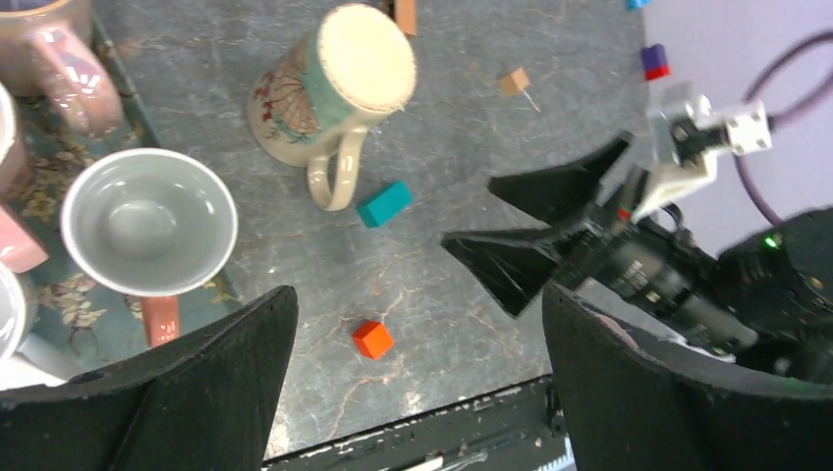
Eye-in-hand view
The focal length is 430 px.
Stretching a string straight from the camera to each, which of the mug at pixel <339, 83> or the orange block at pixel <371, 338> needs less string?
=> The mug.
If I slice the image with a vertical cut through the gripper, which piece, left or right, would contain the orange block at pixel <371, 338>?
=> Left.
